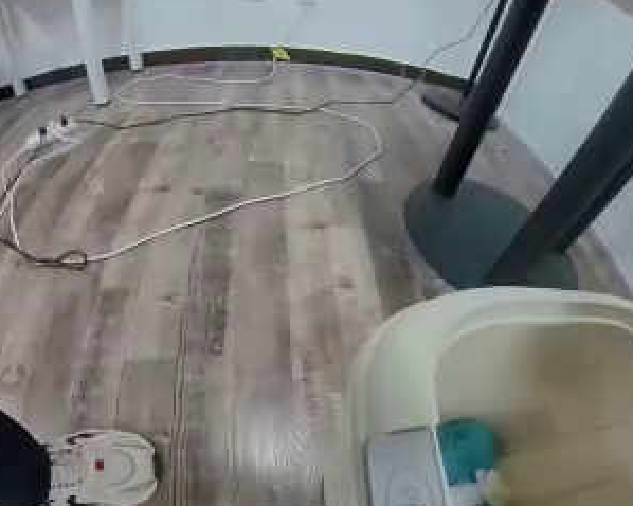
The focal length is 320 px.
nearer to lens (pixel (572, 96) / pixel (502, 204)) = pixel (502, 204)
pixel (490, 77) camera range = 0.747 m
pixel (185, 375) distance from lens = 0.491 m
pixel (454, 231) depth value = 0.835 m
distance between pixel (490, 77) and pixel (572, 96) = 0.865 m
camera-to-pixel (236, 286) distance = 0.630 m
